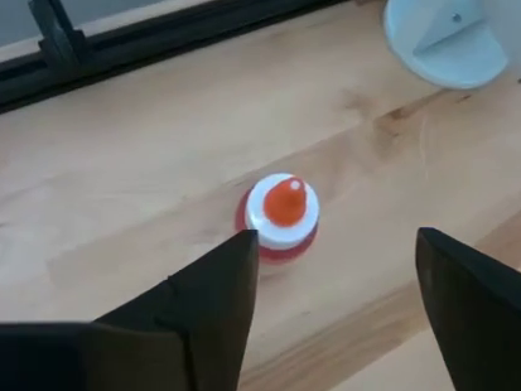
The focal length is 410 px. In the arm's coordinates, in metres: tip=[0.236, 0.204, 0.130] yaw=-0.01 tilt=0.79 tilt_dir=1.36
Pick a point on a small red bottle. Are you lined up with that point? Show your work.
Small red bottle: pixel (278, 217)
Going straight down, the gripper lands at: (272, 311)
Gap right in the picture ≈ -0.012 m
Gap up in the picture ≈ 0.023 m
Picture right, in the arm's axes = (cos(yaw), sin(yaw)) = (cos(-0.01), sin(-0.01)) = (1.000, -0.010)
Picture up, in the arm's axes = (-sin(yaw), cos(yaw)) = (0.010, 1.000)
Move = gap right × picture right + gap up × picture up = -0.012 × (1.000, -0.010) + 0.023 × (0.010, 1.000) = (-0.012, 0.023) m
Target = tip + move = (0.236, 0.204) + (-0.012, 0.023) = (0.224, 0.227) m
Distance to move = √((-0.012)² + 0.023²) = 0.026 m
Lined up (within 0.02 m)? 0.026 ≥ 0.02, so no
